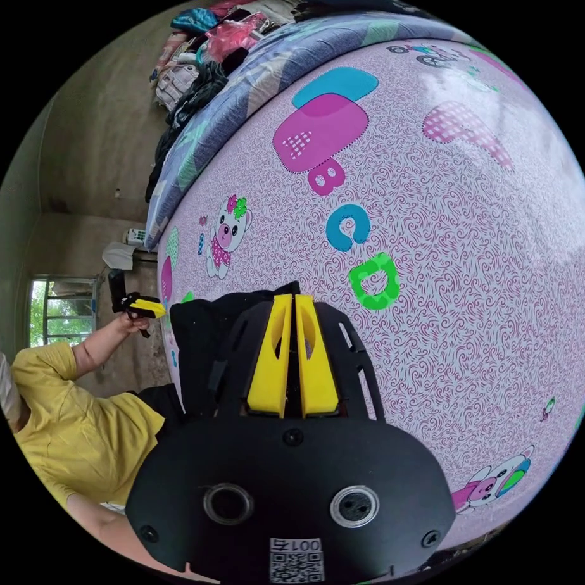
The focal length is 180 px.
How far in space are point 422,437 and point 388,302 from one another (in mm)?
120

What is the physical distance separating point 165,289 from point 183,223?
0.652 feet

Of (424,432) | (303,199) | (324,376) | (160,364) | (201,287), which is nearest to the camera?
(324,376)

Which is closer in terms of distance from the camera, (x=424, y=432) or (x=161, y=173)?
(x=424, y=432)

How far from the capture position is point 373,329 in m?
0.13

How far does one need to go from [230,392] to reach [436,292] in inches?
5.45

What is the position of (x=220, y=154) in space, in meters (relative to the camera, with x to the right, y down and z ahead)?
(-0.151, -0.292, 0.300)

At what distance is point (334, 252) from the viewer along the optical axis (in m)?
0.15

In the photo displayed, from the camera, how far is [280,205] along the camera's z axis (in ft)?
0.63

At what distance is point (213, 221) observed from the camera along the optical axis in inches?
11.30

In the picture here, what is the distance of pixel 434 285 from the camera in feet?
0.34

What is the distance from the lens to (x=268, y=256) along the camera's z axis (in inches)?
7.91

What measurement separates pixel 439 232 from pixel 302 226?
0.12 m

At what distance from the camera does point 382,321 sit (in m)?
0.13

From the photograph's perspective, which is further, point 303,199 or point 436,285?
point 303,199

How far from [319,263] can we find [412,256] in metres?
0.08

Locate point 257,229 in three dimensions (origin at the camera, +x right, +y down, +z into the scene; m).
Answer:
(-0.042, -0.078, 0.214)

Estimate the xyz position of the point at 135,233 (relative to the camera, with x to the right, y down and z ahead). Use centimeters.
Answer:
(-225.1, -87.1, 192.6)

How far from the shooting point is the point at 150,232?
18.32 inches

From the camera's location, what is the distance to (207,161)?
1.039 ft

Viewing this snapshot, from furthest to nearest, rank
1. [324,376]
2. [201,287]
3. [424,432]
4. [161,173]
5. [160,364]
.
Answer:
[160,364], [161,173], [201,287], [424,432], [324,376]

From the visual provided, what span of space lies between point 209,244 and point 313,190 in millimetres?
205
